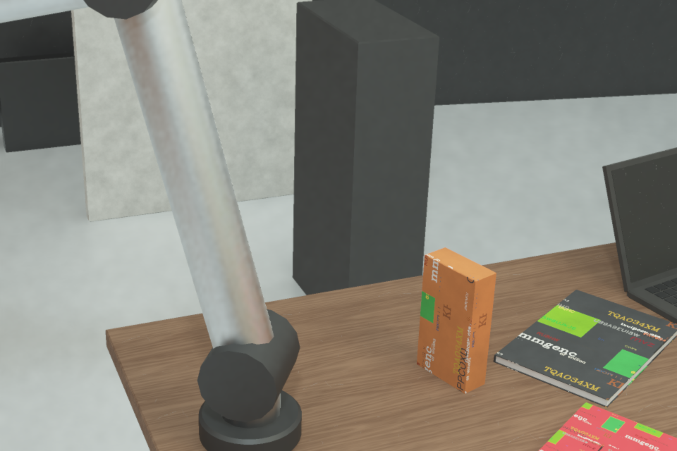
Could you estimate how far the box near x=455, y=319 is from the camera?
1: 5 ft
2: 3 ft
1
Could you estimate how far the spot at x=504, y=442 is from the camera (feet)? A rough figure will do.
4 ft
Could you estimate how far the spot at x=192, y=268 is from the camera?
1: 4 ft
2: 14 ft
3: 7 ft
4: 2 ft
1
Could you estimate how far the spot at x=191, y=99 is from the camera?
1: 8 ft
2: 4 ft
2
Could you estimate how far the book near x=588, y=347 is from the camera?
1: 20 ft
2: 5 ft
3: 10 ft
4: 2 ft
2
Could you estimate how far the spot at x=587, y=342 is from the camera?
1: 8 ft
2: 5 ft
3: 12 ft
2
